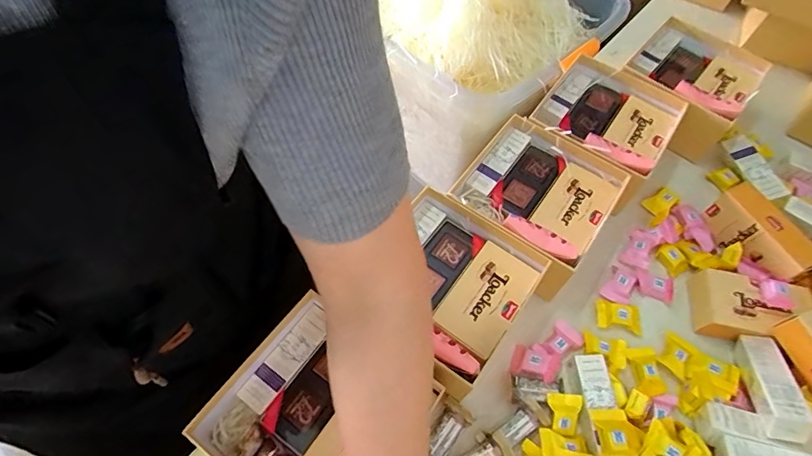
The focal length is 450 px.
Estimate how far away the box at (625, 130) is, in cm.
63.6
